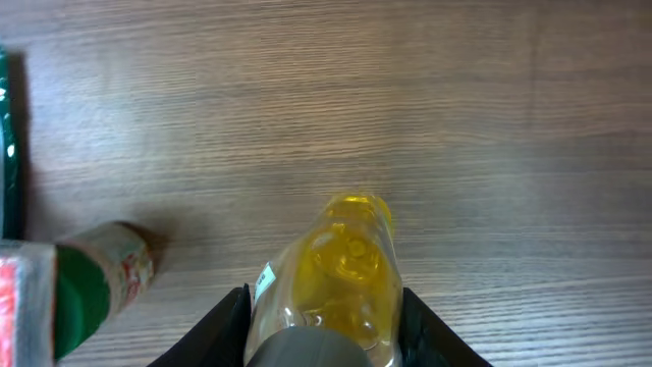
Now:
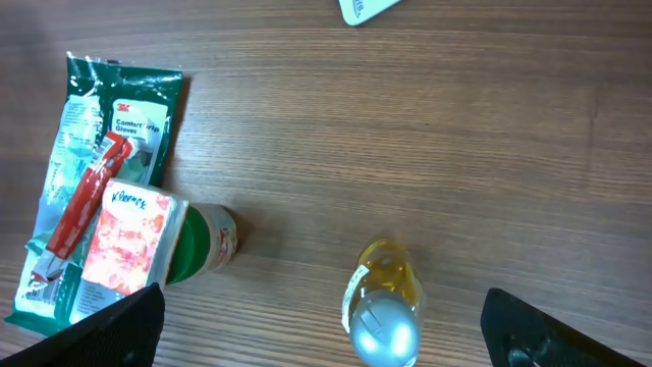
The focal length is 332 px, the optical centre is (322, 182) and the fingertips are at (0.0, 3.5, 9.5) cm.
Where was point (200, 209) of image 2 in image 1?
[84, 245]
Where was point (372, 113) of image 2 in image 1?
[288, 72]
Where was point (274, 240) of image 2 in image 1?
[198, 249]
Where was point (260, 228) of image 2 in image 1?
[177, 240]
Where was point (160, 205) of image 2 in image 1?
[2, 274]
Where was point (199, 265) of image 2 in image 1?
[99, 320]
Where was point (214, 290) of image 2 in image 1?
[138, 322]
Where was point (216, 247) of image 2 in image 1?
[121, 286]
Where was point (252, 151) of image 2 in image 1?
[142, 145]
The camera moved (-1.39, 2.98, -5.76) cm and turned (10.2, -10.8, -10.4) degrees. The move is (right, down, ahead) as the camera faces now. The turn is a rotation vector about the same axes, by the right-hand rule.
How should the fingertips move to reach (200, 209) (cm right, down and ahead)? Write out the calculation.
Match in image 1: (84, 245)
Lens distortion: small
Without the rotation = (84, 245) rotated by (-10.2, 10.8, 10.4) degrees = (150, 262)
Parallax in y = 262 - 209 = 53 px
Pixels from centre = 262 - 182 = 80 px
Depth = (focal length * move down - pixels from centre * move ahead) / parallax = (332 * 2.98 - 80 * (-5.76)) / 53 = (989.36 - (-460.8)) / 53 = 1450.16 / 53 = 27.4 cm
Right of the camera = (x - centre x) * depth / focal length = (200 - 322) * 27.4 / 332 = -10.1 cm
Down from the camera = (y - centre y) * depth / focal length = (209 - 182) * 27.4 / 332 = 2.2 cm
From the fingertips = (right, down, depth) - fingertips = (-10.1, 2.2, 27.4) - (0.0, 3.5, 9.5) = (-10.1, -1.3, 17.9) cm
If I closed now, would that point be between the fingertips? no
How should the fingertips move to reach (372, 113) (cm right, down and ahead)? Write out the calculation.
Match in image 1: (288, 72)
Lens distortion: small
Without the rotation = (288, 72) rotated by (-10.2, 10.8, 10.4) degrees = (365, 136)
Parallax in y = 136 - 113 = 23 px
Pixels from centre = 136 - 182 = -46 px
Depth = (focal length * move down - pixels from centre * move ahead) / parallax = (332 * 2.98 - (-46) * (-5.76)) / 23 = (989.36 - 264.96) / 23 = 724.4 / 23 = 31.5 cm
Right of the camera = (x - centre x) * depth / focal length = (372 - 322) * 31.5 / 332 = 4.7 cm
Down from the camera = (y - centre y) * depth / focal length = (113 - 182) * 31.5 / 332 = -6.5 cm
From the fingertips = (right, down, depth) - fingertips = (4.7, -6.5, 31.5) - (0.0, 3.5, 9.5) = (4.7, -10.0, 22.0) cm
If I closed now, would that point be between the fingertips? no
